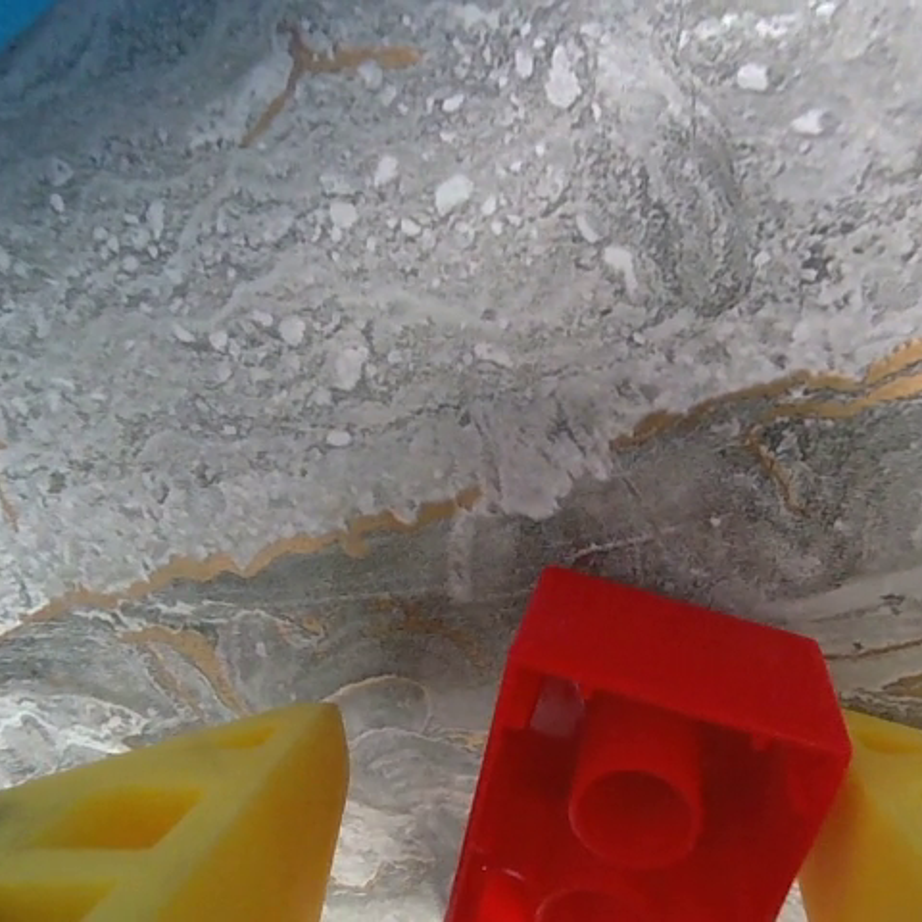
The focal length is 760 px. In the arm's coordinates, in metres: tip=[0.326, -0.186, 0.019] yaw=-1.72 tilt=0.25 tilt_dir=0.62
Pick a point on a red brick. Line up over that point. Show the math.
Red brick: at (648, 769)
Where the gripper would land: (561, 745)
Error right in the picture ≈ 0.012 m
Error up in the picture ≈ 0.015 m, after correcting for the viewing angle (in raw pixels, the point is below the landing spot)
Picture right, in the arm's axes = (cos(yaw), sin(yaw)) = (cos(-1.72), sin(-1.72)) = (-0.149, -0.989)
Picture up, in the arm's axes = (-sin(yaw), cos(yaw)) = (0.989, -0.149)
Move = error right · picture right + error up · picture up = 0.012 · (-0.149, -0.989) + 0.015 · (0.989, -0.149) = (0.013, -0.014) m
New position = tip + move = (0.326, -0.186) + (0.013, -0.014) = (0.339, -0.200) m
Length of the move = √(0.013² + (-0.014)²) = 0.019 m
Lined up before moving (within 0.02 m)? 0.019 < 0.02, so yes
